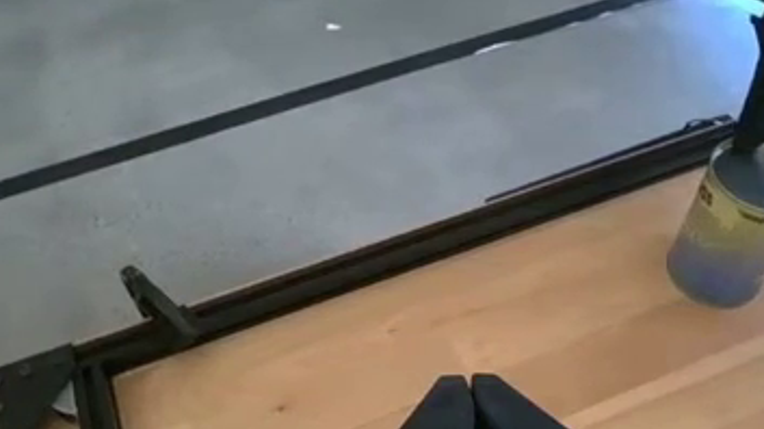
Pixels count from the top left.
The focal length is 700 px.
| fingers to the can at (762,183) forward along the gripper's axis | 33.5 cm |
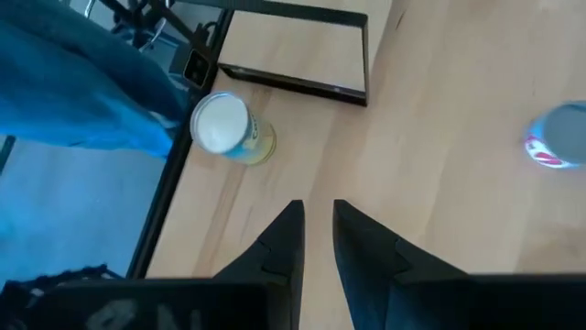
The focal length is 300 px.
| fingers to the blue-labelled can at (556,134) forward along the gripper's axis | 19.1 cm |
